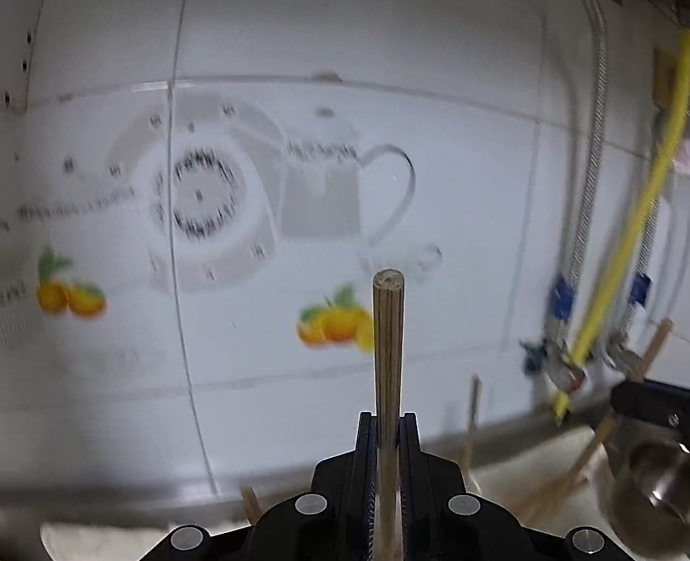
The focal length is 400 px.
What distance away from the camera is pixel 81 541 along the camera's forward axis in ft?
0.879

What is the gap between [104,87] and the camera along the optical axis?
9.08 inches

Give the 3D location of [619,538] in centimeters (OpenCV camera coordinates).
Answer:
(34.9, 32.8, 34.8)

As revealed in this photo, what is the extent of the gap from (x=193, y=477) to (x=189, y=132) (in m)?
0.315

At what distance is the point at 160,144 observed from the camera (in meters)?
0.259

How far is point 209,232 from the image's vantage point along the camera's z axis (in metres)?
0.291

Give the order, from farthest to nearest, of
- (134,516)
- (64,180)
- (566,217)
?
1. (566,217)
2. (134,516)
3. (64,180)

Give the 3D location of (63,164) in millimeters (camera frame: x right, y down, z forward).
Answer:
(-210, -91, 237)

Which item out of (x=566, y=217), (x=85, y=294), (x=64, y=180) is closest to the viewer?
(x=64, y=180)

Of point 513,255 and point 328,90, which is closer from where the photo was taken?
point 328,90

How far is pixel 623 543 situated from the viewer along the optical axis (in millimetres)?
338

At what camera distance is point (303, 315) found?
0.336m

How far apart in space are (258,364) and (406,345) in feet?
0.461

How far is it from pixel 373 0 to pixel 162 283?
27.9cm

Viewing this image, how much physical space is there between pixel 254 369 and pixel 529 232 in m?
0.300

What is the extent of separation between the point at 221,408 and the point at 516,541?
321 mm

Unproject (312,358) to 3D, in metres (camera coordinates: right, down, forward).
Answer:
(-0.029, 0.068, 0.350)

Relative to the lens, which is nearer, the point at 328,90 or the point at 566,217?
the point at 328,90

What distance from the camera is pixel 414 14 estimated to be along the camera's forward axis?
28.1 centimetres

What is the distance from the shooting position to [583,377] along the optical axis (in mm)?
377

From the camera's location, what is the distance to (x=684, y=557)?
0.941 feet

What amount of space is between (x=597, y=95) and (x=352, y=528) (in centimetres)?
39.7
